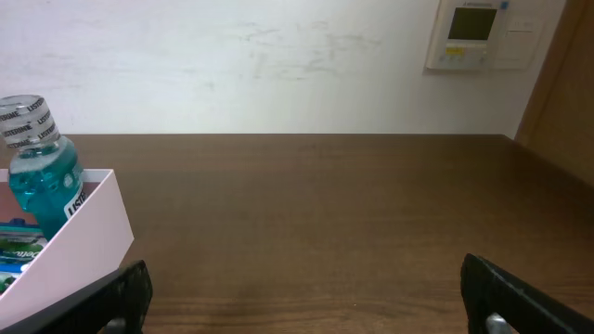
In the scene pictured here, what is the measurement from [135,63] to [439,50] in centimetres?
55.8

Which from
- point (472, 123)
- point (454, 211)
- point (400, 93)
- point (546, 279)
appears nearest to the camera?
point (546, 279)

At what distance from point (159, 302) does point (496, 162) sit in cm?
58.8

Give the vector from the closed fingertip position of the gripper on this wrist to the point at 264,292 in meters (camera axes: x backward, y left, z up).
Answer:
(-0.196, 0.028, -0.088)

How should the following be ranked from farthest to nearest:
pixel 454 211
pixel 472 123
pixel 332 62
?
1. pixel 472 123
2. pixel 332 62
3. pixel 454 211

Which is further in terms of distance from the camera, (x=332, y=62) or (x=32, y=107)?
(x=332, y=62)

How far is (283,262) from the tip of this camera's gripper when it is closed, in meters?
0.24

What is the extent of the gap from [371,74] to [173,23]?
37.1cm

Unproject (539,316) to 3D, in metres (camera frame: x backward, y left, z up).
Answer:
(-0.064, -0.053, -0.032)

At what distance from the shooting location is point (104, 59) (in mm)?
531

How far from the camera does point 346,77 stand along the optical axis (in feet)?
1.91

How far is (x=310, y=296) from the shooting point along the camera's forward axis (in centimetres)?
28.9

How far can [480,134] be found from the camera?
0.68m

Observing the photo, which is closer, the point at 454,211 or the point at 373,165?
the point at 454,211

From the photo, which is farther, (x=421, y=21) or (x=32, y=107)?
(x=421, y=21)

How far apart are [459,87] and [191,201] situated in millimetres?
560

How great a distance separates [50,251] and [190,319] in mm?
122

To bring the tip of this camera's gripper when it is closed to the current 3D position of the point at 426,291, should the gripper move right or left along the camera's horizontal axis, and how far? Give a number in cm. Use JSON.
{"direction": "right", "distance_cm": 13.2}

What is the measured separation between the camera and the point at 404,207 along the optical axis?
0.42 meters

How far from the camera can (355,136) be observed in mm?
637

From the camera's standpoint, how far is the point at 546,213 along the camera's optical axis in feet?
1.39

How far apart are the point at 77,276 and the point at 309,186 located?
0.988 ft

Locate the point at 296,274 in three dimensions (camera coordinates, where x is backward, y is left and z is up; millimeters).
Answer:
(-311, -2, -112)

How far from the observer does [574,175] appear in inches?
20.97

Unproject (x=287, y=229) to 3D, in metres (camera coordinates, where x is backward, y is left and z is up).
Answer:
(-0.372, 0.009, -0.078)

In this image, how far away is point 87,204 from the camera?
257 millimetres

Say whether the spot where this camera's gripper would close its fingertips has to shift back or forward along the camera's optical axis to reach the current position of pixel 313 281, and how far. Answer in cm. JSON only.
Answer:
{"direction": "forward", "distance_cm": 20.9}
